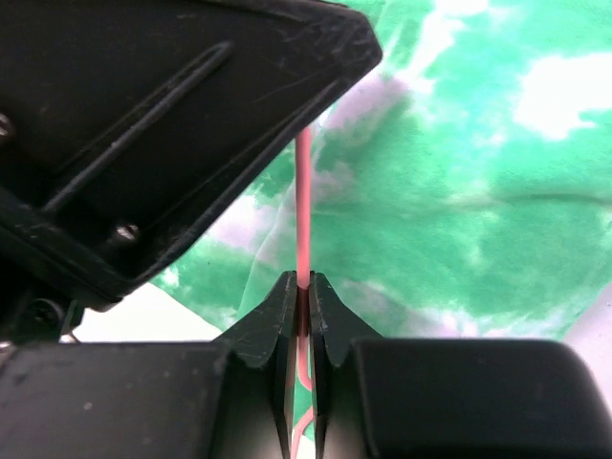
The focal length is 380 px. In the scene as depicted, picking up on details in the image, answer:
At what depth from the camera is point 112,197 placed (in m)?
0.080

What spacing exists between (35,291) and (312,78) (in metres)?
0.072

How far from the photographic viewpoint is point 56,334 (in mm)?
72

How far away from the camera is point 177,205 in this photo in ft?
0.279

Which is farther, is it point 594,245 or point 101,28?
point 594,245

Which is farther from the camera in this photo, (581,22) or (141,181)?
(581,22)

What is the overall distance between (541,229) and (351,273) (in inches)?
3.40

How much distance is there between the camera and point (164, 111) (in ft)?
0.249

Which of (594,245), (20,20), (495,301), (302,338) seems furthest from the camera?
(495,301)

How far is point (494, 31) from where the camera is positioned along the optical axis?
145mm

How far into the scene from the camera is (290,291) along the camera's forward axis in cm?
11.9

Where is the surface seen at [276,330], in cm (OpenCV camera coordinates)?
(-0.6, 2.3, 8.6)

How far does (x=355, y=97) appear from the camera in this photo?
16.5 centimetres

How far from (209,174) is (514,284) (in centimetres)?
13.9

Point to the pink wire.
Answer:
[303, 182]

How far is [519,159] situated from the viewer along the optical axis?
0.478 feet

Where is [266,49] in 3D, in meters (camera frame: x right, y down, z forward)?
(-0.008, -0.038, 0.079)

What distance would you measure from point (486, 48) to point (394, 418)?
0.158 meters
